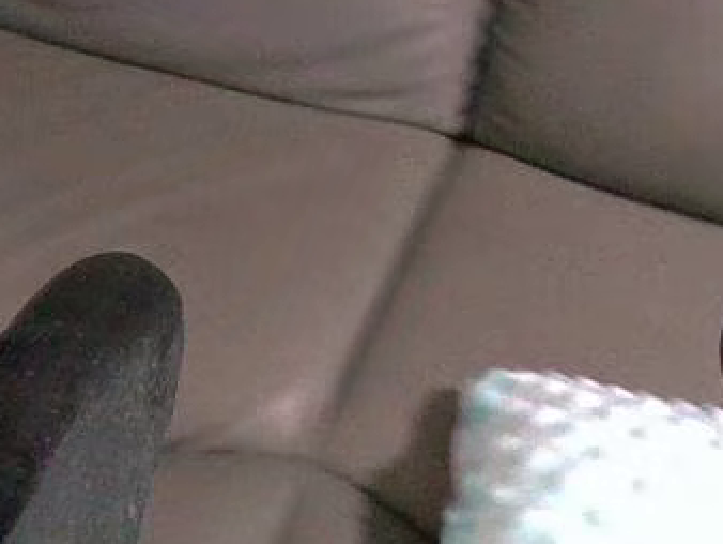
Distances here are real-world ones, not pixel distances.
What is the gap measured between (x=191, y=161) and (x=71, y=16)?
159 millimetres

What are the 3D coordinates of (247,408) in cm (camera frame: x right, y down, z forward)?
(-5.9, 7.1, 46.6)

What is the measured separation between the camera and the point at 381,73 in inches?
24.77

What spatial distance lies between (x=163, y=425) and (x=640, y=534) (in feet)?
0.832

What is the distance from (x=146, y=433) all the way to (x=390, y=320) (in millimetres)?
430

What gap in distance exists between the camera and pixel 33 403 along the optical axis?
7.1 centimetres

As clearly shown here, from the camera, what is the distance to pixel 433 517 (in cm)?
43.2

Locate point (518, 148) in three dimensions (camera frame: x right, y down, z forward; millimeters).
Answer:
(115, -90, 635)

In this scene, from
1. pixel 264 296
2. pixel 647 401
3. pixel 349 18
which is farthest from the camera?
pixel 349 18

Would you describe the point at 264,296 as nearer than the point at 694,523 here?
No

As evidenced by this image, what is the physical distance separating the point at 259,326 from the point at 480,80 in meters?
0.264

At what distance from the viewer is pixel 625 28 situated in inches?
22.83

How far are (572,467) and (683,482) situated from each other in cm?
4.1

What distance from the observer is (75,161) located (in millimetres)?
565

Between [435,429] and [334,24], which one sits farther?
[334,24]

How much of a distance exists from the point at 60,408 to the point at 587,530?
0.915 ft

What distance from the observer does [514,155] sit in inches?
25.22

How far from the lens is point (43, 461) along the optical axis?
65mm

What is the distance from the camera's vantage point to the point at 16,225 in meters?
0.520

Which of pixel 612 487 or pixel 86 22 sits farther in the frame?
pixel 86 22

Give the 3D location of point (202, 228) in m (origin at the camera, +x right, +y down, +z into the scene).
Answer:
(-0.096, -0.027, 0.540)

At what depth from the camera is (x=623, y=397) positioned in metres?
0.384

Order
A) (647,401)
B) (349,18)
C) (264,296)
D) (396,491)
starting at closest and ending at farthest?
(647,401)
(396,491)
(264,296)
(349,18)
